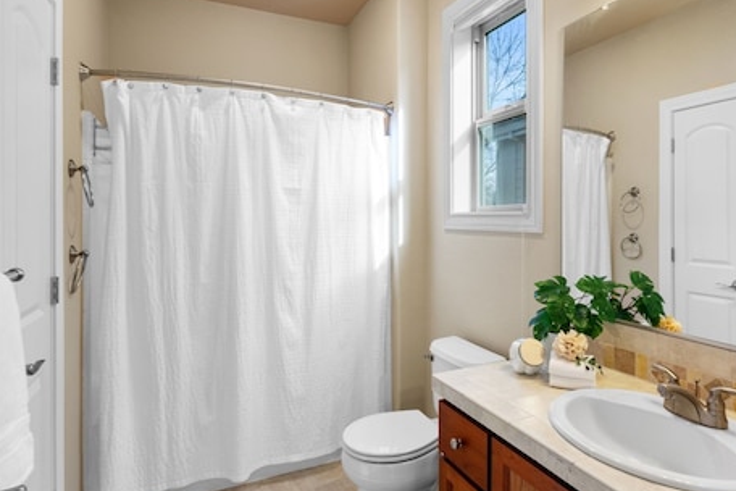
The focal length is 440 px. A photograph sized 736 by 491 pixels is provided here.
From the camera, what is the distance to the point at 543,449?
0.95 m

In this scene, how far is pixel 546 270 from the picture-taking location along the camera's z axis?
5.35 feet

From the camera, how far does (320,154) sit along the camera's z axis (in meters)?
2.37

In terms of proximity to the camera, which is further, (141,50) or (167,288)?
(141,50)

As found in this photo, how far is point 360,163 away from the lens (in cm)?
246

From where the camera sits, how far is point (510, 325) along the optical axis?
5.98 ft

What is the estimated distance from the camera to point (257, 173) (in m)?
2.26

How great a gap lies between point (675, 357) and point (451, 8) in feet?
6.03

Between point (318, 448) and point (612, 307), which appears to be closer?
point (612, 307)

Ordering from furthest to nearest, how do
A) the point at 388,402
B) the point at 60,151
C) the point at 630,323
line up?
1. the point at 388,402
2. the point at 60,151
3. the point at 630,323

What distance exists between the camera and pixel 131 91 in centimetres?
204

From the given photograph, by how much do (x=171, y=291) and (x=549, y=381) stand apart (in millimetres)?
1677

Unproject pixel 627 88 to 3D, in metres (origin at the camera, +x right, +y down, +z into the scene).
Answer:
(0.82, -0.50, 1.31)

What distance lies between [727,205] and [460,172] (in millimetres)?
1245

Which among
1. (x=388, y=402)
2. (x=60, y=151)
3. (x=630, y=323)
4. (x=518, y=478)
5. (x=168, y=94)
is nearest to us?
(x=518, y=478)

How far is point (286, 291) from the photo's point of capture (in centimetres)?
233

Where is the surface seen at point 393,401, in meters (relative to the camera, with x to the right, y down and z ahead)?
(0.16, 0.89, 2.57)

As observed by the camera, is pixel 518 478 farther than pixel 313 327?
No

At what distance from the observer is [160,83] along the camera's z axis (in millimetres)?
2092

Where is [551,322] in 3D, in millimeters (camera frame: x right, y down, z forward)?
(579, 239, 1351)

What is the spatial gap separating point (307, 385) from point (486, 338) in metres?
0.99

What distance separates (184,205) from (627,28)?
76.0 inches

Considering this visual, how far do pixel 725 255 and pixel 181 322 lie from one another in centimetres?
210
